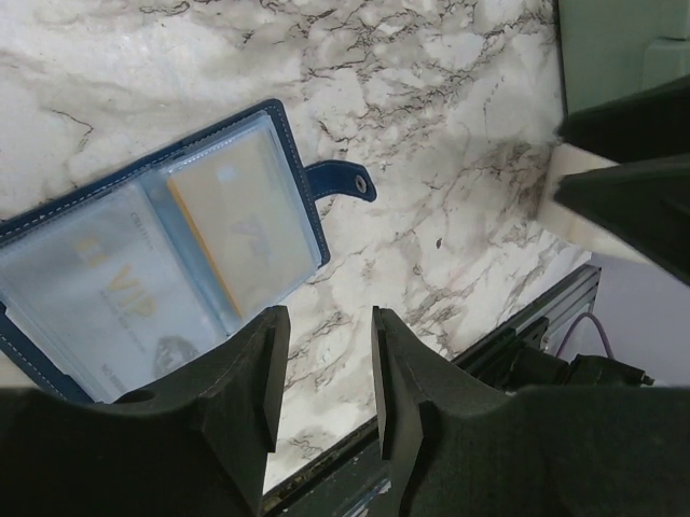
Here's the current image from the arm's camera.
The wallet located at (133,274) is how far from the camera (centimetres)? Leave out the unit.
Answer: 18
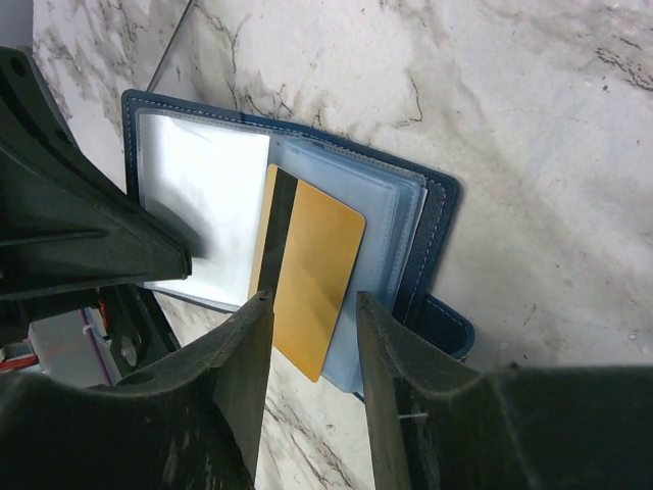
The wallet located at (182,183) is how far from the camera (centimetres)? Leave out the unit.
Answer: 18
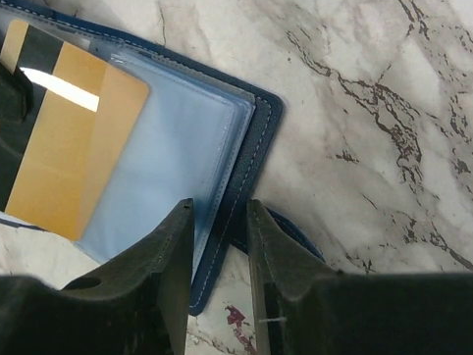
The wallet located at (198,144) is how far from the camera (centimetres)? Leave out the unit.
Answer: 15
